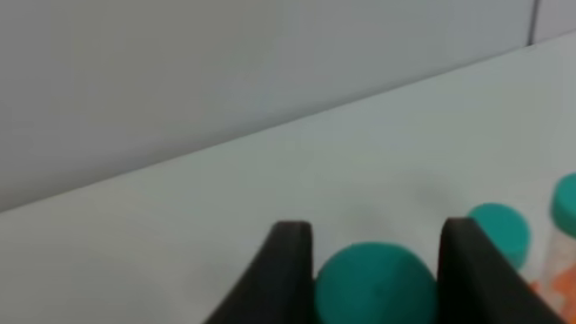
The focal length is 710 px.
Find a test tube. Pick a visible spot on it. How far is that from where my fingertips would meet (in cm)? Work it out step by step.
Where the fingertips would meet: pixel (378, 271), depth ≈ 12.4 cm
Test tube: pixel (376, 303), depth ≈ 10.9 cm
Forward = object depth − fingertip depth = 10.9 − 12.4 = -1.5 cm
Right of the fingertips ≈ -0.1 cm
Down from the fingertips ≈ 0.1 cm
Straight-line distance = √(forward² + right² + down²) = √((-1.5)² + (-0.1)² + 0.1²) = 1.5 cm
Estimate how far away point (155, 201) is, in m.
0.349
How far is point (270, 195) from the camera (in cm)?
35.3
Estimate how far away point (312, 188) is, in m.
0.357
